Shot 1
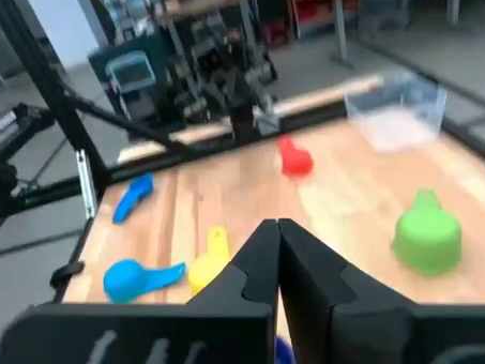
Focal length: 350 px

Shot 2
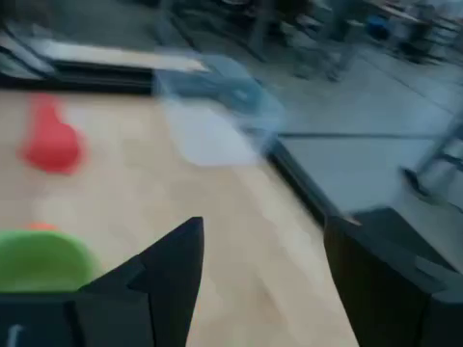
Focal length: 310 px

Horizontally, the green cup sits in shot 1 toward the right.
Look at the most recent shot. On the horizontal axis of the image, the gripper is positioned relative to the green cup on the right.
